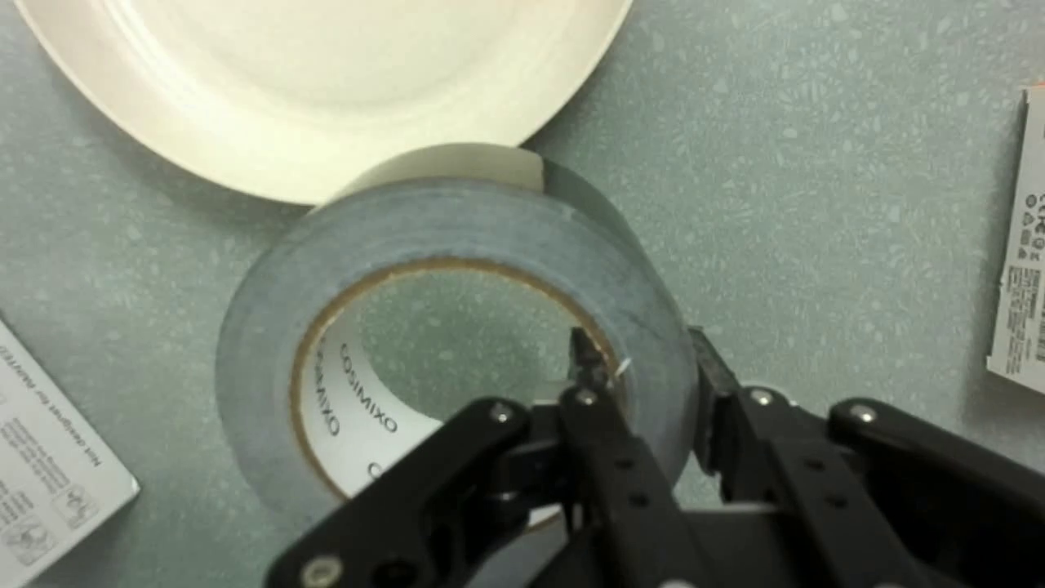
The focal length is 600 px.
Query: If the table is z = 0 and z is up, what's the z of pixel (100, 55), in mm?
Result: 17 mm
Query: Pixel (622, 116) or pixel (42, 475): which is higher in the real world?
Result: pixel (42, 475)
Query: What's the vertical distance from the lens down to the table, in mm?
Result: 267 mm
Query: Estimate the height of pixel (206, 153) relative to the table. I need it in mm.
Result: 21 mm
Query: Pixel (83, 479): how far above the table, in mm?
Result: 23 mm
